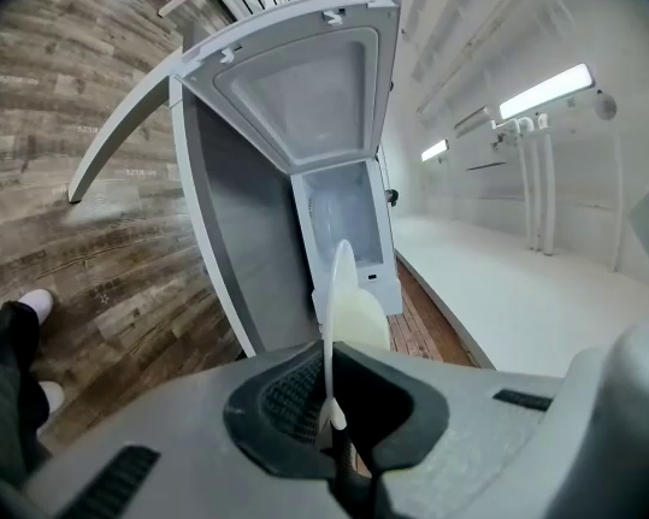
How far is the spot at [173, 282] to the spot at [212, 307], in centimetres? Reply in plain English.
Straight line: 31.7 cm.
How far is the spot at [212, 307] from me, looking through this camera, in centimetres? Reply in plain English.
Roughly 105.2 cm from the viewpoint.
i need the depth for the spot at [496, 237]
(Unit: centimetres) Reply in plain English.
186.0 cm, roughly.
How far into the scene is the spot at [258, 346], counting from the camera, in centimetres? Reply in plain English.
It's about 26.7 cm away.
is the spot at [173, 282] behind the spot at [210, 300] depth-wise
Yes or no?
No.
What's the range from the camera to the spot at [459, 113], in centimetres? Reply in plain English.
238.5 cm.
